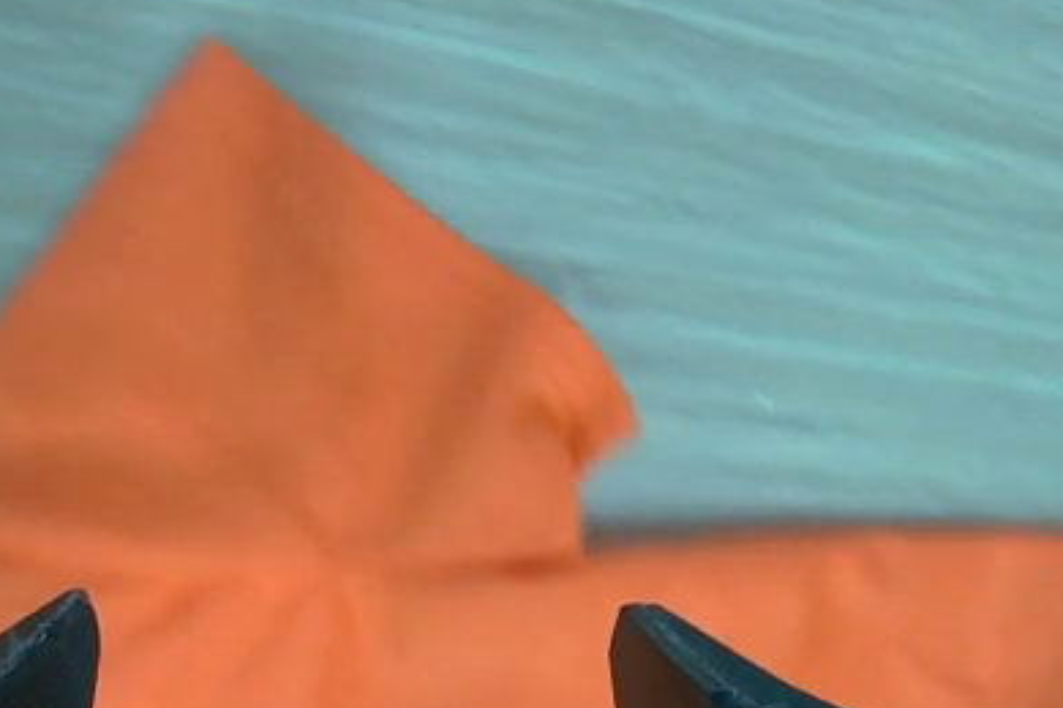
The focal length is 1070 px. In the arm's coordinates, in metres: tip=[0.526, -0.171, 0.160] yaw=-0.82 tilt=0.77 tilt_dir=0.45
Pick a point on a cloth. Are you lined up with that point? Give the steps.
Cloth: pixel (265, 412)
Spot straight below the gripper: (224, 482)
Offset right in the image ≈ 0.011 m
Offset up in the image ≈ 0.018 m
Image right, in the arm's axes = (cos(yaw), sin(yaw)) = (cos(-0.82), sin(-0.82)) = (0.682, -0.731)
Image up, in the arm's axes = (-sin(yaw), cos(yaw)) = (0.731, 0.682)
Move = offset right × image right + offset up × image up = 0.011 × (0.682, -0.731) + 0.018 × (0.731, 0.682) = (0.021, 0.004) m
Target = tip + move = (0.526, -0.171) + (0.021, 0.004) = (0.547, -0.167) m
Distance to move = √(0.021² + 0.004²) = 0.021 m
Lined up (within 0.02 m)? 0.021 ≥ 0.02, so no
